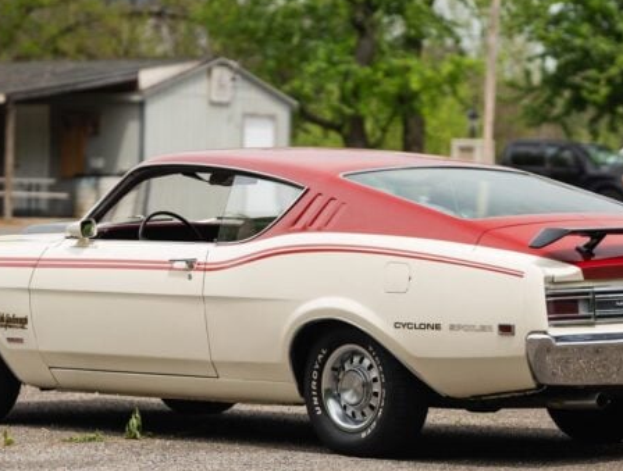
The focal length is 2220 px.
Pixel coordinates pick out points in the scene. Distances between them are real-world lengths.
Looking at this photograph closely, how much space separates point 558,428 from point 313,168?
6.87 feet

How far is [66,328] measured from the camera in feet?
35.7

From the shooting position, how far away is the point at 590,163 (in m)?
46.1

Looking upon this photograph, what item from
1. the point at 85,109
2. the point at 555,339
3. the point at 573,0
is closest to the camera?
the point at 555,339

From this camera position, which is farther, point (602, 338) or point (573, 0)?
point (573, 0)

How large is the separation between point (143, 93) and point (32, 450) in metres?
38.1

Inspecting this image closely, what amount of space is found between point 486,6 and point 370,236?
51841 mm

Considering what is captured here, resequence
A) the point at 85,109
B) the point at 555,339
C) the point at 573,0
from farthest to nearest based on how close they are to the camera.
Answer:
the point at 573,0 → the point at 85,109 → the point at 555,339

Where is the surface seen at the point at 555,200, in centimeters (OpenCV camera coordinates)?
(113, -16, 1024)

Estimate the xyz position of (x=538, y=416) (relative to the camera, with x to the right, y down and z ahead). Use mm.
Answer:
(1244, 989, 12094)

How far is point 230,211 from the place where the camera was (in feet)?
34.5

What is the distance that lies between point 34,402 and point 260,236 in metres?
3.06

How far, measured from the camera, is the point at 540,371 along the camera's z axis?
29.7 feet

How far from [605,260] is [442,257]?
2.24 feet

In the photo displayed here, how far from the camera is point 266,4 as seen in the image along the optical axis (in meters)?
61.0

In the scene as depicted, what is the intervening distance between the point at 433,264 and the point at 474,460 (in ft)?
3.18

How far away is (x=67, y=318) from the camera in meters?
10.9

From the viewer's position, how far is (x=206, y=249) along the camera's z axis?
10.4m

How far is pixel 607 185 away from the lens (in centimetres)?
4566

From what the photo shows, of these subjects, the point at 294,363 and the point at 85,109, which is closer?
the point at 294,363

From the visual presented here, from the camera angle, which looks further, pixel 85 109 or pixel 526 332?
pixel 85 109

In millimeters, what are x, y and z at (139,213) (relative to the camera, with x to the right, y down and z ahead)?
(-865, -112, 11173)

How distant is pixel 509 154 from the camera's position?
47949 millimetres
